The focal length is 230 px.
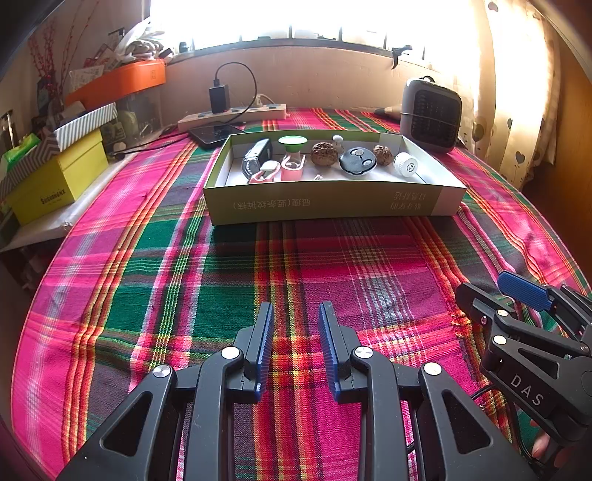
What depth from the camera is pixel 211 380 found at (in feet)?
0.200

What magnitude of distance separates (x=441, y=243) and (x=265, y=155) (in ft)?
0.662

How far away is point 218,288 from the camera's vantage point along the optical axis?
14.1 cm

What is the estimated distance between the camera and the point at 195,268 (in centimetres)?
15.2

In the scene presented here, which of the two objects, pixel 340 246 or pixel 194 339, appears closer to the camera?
pixel 194 339

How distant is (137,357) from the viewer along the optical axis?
0.102 meters

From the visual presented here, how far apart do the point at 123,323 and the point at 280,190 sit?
0.149 meters

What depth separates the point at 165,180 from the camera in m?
0.253

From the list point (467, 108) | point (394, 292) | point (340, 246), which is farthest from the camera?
point (467, 108)

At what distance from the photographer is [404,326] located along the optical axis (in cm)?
12.0

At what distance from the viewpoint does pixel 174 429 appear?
4.8 centimetres

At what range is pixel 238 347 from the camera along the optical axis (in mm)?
81

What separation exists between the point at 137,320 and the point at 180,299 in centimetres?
3.6

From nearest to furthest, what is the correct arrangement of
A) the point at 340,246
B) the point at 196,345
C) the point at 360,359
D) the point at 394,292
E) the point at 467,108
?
the point at 360,359 → the point at 196,345 → the point at 394,292 → the point at 340,246 → the point at 467,108

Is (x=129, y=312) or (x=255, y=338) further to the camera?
(x=129, y=312)

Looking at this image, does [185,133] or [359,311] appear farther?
[185,133]

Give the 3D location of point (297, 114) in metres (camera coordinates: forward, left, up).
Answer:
(0.486, -0.004, 0.337)

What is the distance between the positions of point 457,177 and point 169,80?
730 millimetres

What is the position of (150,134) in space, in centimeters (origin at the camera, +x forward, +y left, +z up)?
(45.8, 38.5, 31.1)

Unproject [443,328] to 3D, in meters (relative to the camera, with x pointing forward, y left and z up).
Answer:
(0.117, -0.093, -0.048)

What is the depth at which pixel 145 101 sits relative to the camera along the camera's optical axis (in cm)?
39.5

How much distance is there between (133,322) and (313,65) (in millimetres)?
687

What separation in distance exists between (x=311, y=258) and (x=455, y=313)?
0.362 feet
